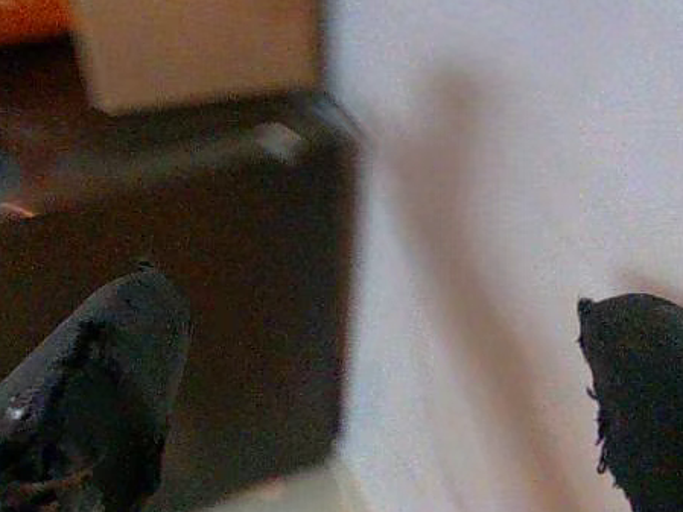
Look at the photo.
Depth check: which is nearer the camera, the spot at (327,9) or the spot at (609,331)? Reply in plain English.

The spot at (609,331) is the nearer one.

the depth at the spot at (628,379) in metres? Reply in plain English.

It's 0.088 m away.

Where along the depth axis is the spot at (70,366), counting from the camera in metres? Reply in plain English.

It's roughly 0.069 m from the lens.

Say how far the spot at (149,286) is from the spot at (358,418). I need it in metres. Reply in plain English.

Approximately 0.718 m.

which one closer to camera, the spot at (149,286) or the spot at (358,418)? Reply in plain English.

The spot at (149,286).

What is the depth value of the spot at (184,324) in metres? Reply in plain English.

Estimated at 0.097 m.

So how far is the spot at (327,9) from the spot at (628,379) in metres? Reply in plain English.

Approximately 0.437 m.

